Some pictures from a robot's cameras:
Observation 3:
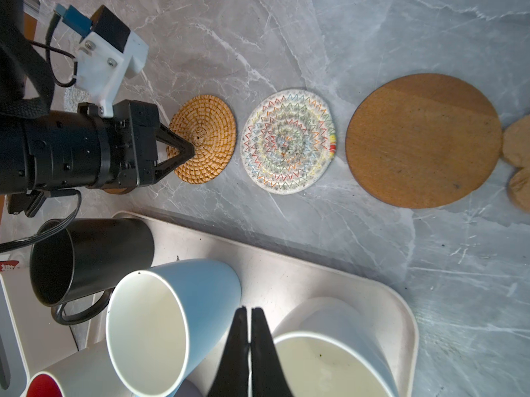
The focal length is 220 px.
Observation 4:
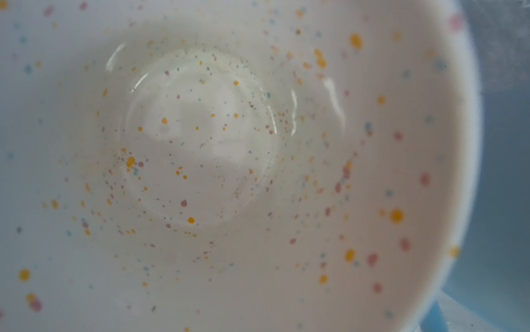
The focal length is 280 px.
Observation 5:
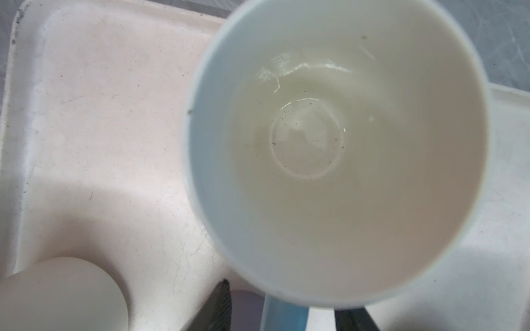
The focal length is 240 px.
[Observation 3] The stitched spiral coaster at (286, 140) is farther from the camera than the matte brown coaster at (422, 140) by 4 centimetres.
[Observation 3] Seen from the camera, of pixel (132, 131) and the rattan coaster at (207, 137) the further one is the rattan coaster at (207, 137).
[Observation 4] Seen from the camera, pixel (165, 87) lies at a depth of 12 centimetres.
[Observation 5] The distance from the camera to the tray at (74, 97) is 18 centimetres.
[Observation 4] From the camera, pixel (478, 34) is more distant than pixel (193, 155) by 6 centimetres.
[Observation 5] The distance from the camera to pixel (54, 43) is 17 centimetres.
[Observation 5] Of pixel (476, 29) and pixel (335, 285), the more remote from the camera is pixel (476, 29).
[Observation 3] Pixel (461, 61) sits 20 centimetres from the camera.
